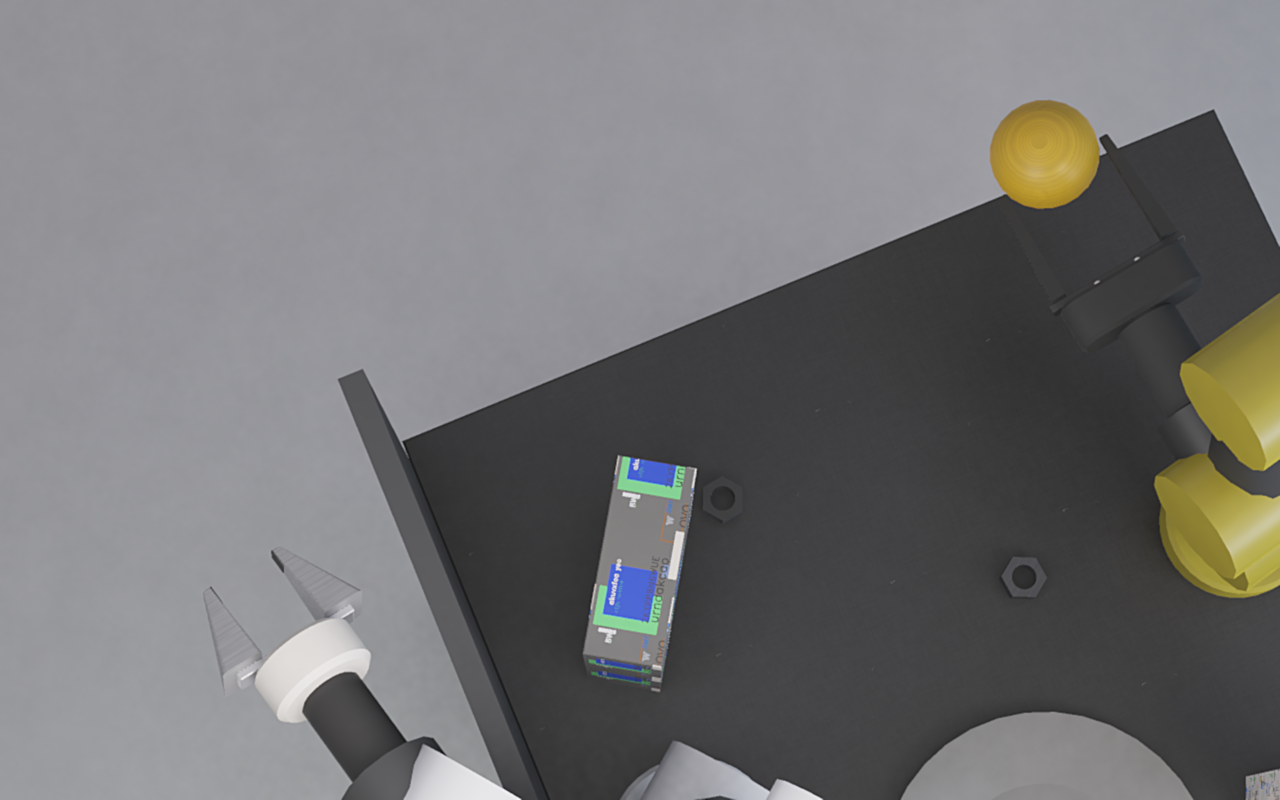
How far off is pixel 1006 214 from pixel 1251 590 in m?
0.39

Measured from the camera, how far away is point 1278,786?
202.9 cm

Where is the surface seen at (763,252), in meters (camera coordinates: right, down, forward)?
(0.146, -0.174, 3.130)

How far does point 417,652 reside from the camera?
119.71 inches

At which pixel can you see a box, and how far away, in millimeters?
(638, 573), 1954 millimeters

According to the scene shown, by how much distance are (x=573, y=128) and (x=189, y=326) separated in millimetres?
510

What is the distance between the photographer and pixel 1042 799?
213.4 cm

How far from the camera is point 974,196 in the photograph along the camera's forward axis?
3143 millimetres

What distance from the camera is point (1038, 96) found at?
3.17m

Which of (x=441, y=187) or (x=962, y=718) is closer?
(x=962, y=718)

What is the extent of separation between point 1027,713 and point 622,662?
37.4cm

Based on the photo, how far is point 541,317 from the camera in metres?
3.12

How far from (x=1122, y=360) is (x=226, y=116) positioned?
1343mm

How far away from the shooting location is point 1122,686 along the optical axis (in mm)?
2156

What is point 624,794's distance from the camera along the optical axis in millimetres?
2108

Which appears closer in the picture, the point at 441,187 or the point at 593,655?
the point at 593,655

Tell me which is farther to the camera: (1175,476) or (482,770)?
(482,770)

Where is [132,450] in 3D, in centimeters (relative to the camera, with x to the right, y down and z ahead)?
(-59.0, 5.9, 308.5)
